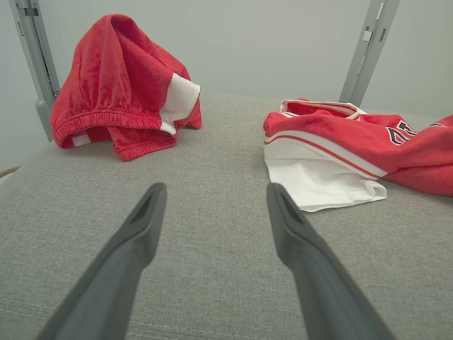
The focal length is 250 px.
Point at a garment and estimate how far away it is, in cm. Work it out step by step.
Position in the image: (127, 102)
Endpoints: (69, 72), (201, 123)
Size in the image = √((201 - 69)² + (123 - 72)²) = 142 px
True size ≈ 17.9 cm
Depth = focal length · true size / size in the image = 250 · 17.9 / 142 = 31.5 cm
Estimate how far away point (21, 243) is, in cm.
22.4
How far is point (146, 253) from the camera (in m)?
0.083
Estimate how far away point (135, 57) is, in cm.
27.4
